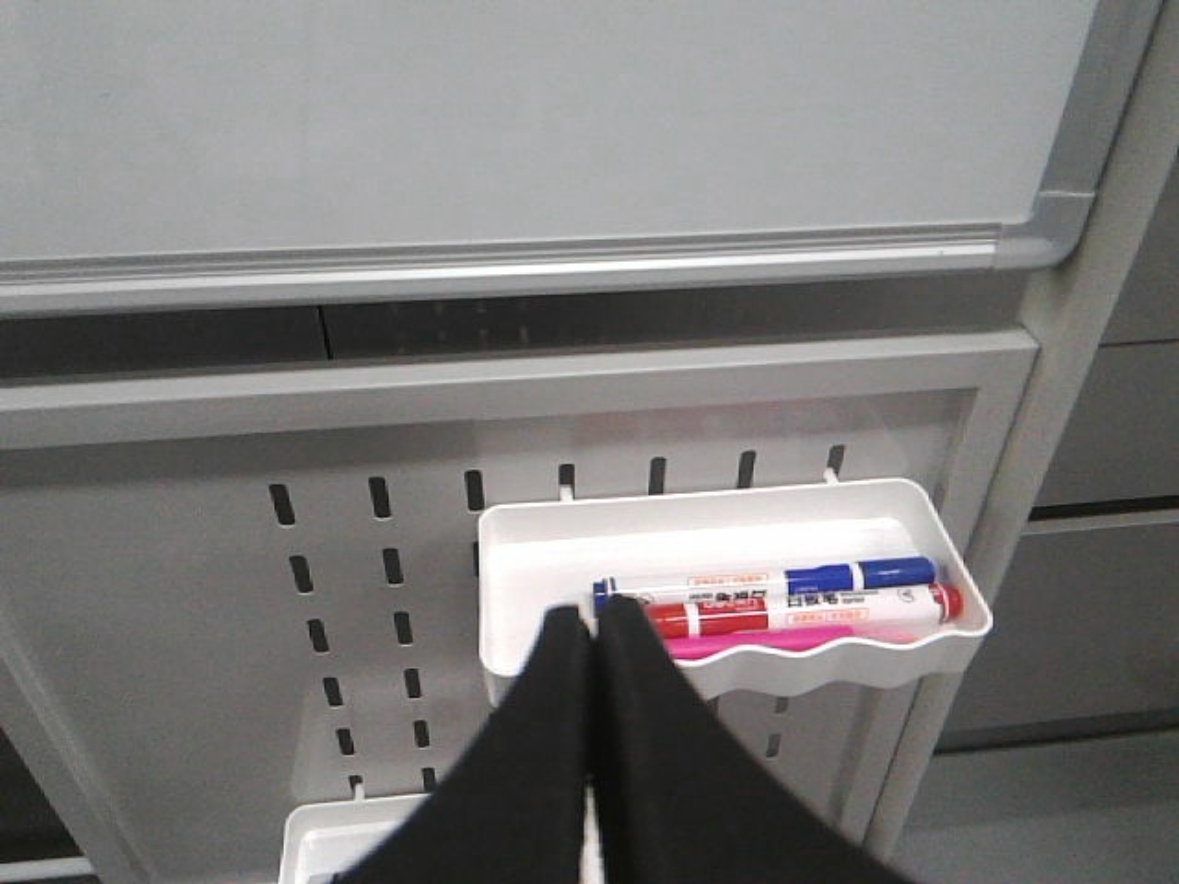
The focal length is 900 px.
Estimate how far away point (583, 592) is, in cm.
37.1
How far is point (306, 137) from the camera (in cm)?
28.2
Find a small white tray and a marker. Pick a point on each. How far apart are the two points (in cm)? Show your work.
Small white tray: at (542, 551), depth ≈ 38.4 cm
Marker: at (734, 584), depth ≈ 37.3 cm
Offset in the image plane ≈ 8.1 cm
Depth offset = 38.4 - 37.3 = 1.1 cm
Distance = sqrt(offset in the image plane^2 + depth offset^2) = sqrt(8.1^2 + 1.1^2) = 8.2 cm
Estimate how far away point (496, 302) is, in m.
0.329
